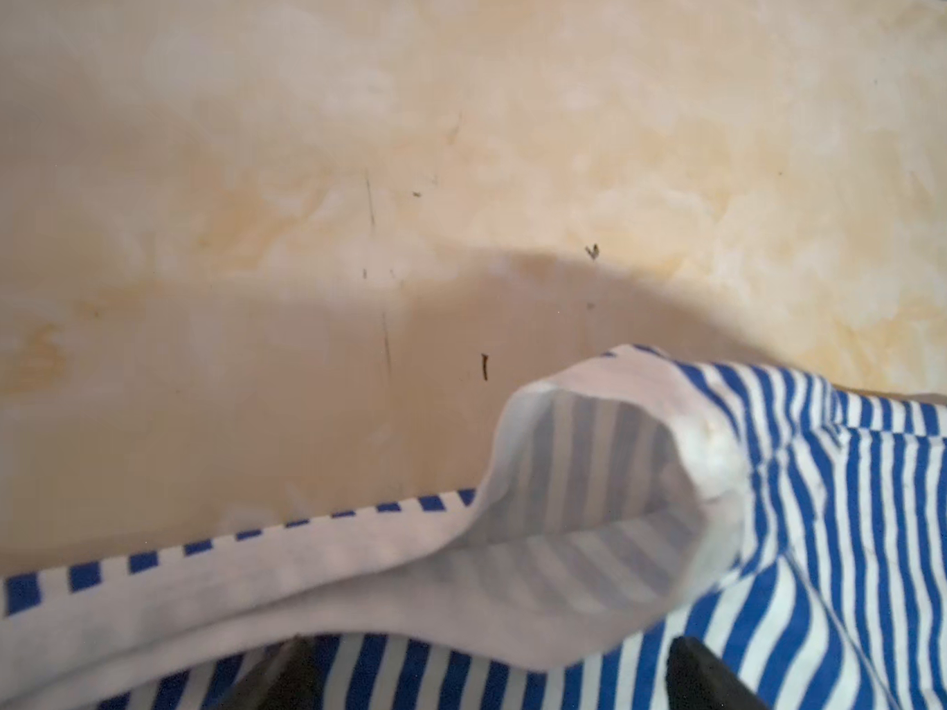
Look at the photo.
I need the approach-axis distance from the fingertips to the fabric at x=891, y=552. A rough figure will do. About 5 centimetres along the axis.
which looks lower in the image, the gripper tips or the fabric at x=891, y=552 In the image, the gripper tips appear lower than the fabric at x=891, y=552.
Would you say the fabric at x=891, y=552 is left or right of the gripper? Hmm, right.
